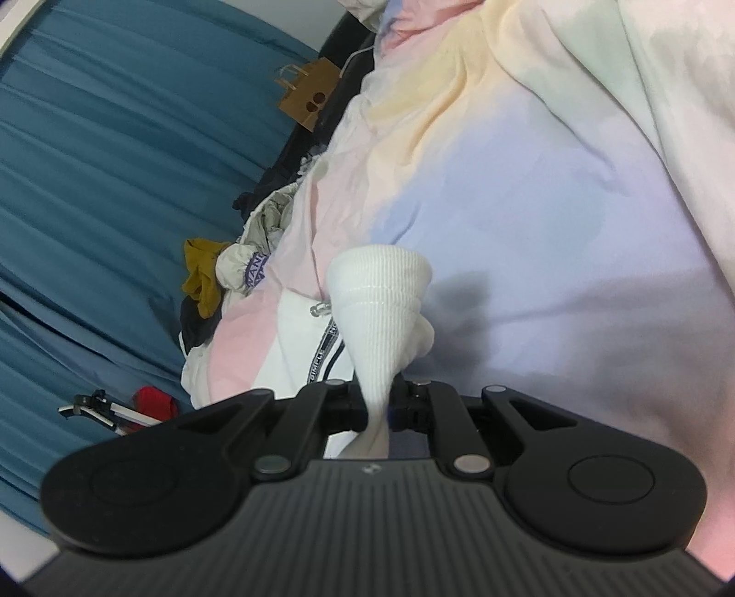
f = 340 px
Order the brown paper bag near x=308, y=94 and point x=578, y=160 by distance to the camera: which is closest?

point x=578, y=160

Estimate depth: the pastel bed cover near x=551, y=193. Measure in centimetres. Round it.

16

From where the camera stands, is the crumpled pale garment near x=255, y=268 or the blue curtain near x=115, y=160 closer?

crumpled pale garment

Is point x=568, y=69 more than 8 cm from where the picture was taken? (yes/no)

Yes.

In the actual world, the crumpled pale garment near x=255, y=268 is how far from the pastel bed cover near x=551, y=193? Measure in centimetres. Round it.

75

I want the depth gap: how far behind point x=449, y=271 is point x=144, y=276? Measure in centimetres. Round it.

90

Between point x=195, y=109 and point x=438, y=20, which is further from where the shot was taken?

point x=195, y=109

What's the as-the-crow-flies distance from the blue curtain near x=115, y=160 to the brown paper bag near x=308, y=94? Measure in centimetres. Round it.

79

